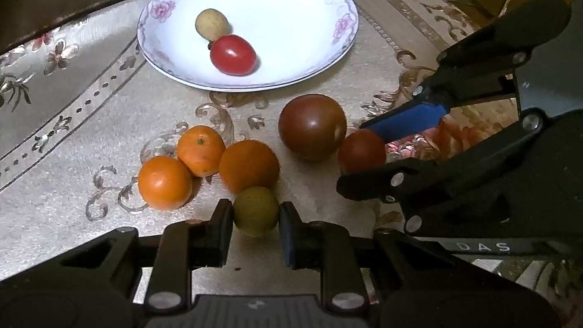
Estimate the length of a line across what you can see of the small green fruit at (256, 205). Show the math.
Actual size ≈ 2.5 cm
Opposite edges: (256, 186), (256, 237)
Size in pixels = 237 − 186 = 51 px
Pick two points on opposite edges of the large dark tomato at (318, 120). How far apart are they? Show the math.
Actual size ≈ 4.0 cm
Opposite edges: (289, 150), (336, 102)
Size in pixels = √((336 − 289)² + (150 − 102)²) = 67 px
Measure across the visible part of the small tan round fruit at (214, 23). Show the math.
Actual size ≈ 2.6 cm
Opposite edges: (197, 32), (226, 17)
Size in pixels = √((226 − 197)² + (32 − 17)²) = 33 px
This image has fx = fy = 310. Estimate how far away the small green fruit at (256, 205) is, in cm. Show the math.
Distance = focal length × actual size / size in pixels = 310 × 2.5 / 51 = 15.2 cm
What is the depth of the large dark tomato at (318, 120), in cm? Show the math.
Distance = focal length × actual size / size in pixels = 310 × 4.0 / 67 = 18.5 cm
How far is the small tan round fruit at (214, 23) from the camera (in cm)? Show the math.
Distance = focal length × actual size / size in pixels = 310 × 2.6 / 33 = 24.4 cm
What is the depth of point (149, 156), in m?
0.203
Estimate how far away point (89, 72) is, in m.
0.249
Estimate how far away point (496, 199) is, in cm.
7.5
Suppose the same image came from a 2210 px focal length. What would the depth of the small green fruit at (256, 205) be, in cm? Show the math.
Distance = focal length × actual size / size in pixels = 2210 × 2.5 / 51 = 108.3 cm
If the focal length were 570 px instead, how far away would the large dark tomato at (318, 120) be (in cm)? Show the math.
Distance = focal length × actual size / size in pixels = 570 × 4.0 / 67 = 34.0 cm
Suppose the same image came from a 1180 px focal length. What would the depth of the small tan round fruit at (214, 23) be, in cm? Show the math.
Distance = focal length × actual size / size in pixels = 1180 × 2.6 / 33 = 93.0 cm
